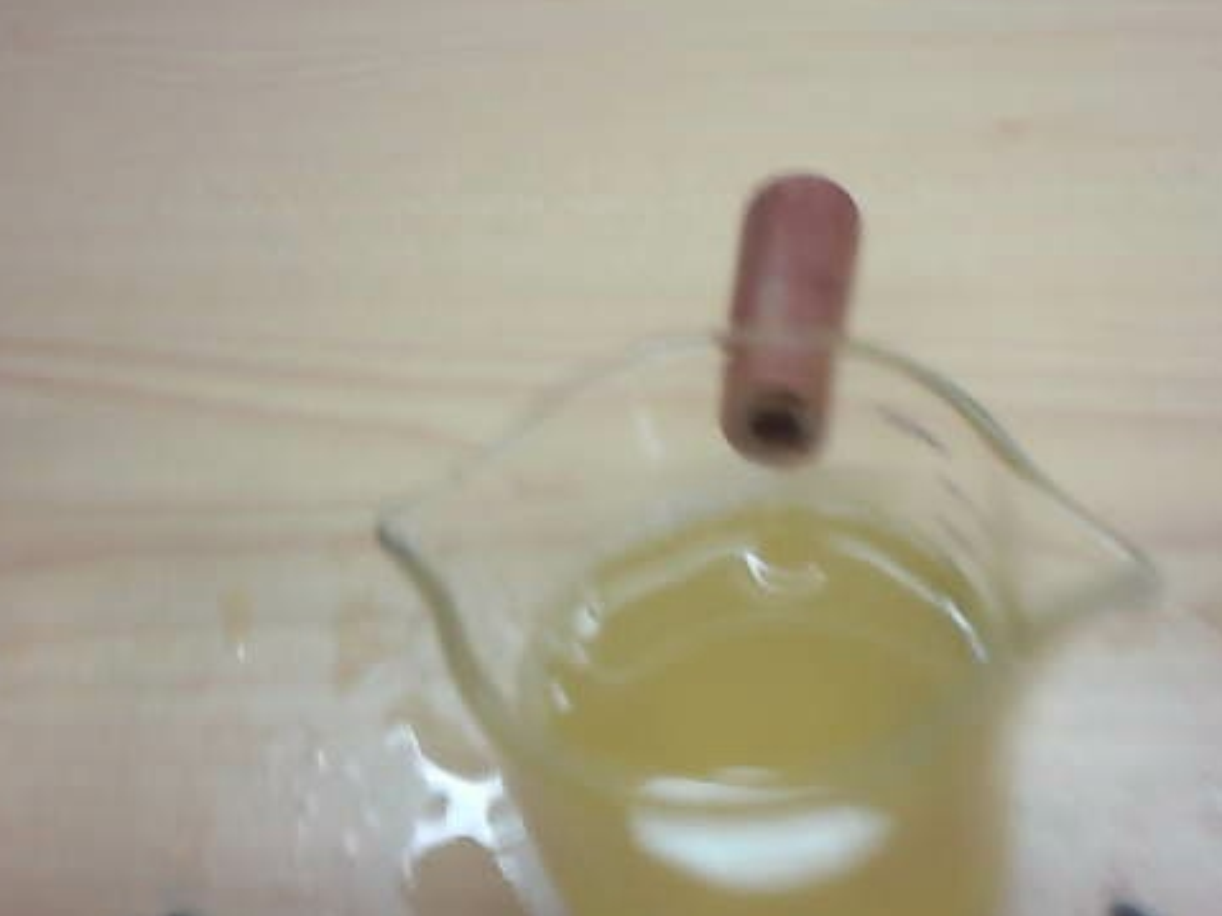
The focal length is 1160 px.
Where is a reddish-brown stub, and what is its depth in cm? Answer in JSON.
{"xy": [802, 223], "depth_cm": 15.9}
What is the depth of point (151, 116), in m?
0.30
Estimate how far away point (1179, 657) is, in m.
0.16
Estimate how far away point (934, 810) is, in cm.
14.8
